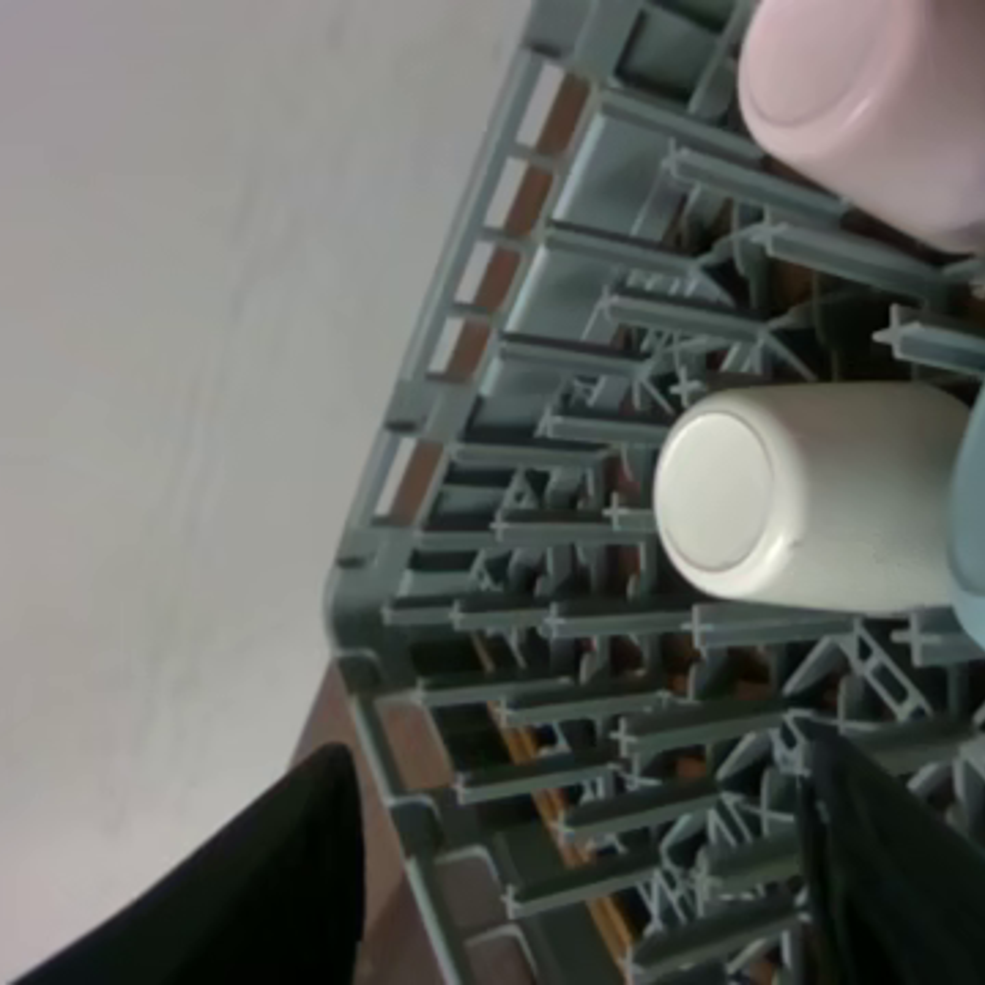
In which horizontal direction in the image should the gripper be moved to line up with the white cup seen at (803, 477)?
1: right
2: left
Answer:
1
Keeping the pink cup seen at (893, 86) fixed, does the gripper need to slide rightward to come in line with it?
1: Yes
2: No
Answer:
1
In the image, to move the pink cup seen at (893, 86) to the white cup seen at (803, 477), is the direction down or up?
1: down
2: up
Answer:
1
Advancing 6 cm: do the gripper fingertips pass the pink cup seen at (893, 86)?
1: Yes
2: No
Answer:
2
